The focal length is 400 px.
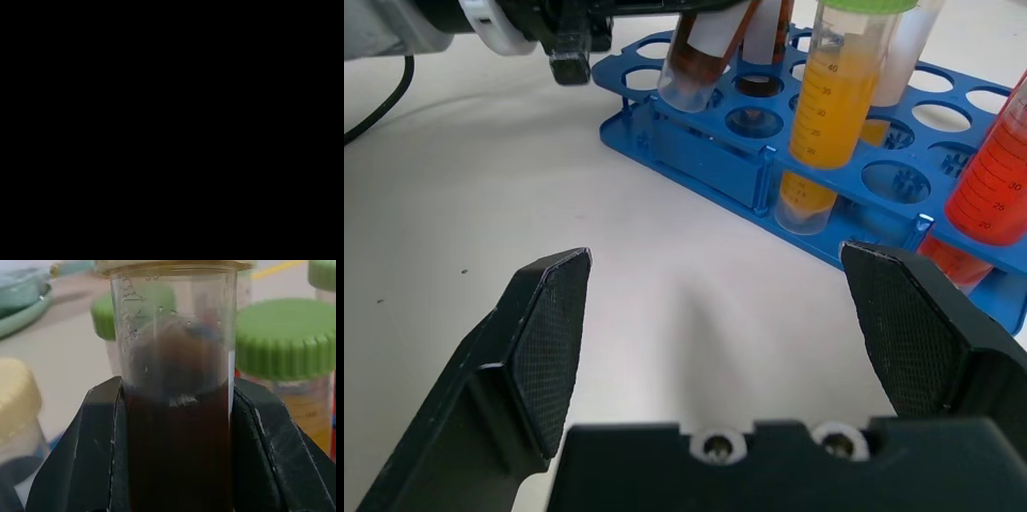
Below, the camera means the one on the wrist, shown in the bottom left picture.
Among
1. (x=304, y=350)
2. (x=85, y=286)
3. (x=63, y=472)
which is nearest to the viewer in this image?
(x=63, y=472)

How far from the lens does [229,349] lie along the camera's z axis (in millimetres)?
81

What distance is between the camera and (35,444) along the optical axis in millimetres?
127

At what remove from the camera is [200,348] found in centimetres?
7.7

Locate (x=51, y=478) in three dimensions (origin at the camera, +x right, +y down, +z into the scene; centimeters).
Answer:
(-1.9, 1.5, 6.4)

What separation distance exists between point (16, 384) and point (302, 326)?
8.8 centimetres

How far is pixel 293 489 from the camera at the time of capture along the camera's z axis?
63 millimetres

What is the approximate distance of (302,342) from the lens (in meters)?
0.114

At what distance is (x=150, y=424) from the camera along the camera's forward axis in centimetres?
8.0

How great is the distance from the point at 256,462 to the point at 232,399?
17 mm

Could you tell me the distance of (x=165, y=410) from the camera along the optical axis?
0.079 meters

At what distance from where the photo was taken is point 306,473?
0.215ft

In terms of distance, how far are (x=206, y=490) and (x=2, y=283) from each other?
0.484 metres

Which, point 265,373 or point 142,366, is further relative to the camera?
point 265,373

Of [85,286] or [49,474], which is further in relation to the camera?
[85,286]

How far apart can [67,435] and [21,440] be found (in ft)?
0.190

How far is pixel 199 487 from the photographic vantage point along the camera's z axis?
0.083m

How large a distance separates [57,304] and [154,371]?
0.503m

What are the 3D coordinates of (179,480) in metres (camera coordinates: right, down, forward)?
(0.002, 0.019, 0.082)

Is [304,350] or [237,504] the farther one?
[304,350]

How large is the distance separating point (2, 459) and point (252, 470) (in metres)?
0.081

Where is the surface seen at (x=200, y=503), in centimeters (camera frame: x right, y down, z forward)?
(0.7, 2.4, 8.4)

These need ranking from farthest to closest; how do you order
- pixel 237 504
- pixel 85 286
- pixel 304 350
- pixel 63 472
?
1. pixel 85 286
2. pixel 304 350
3. pixel 237 504
4. pixel 63 472
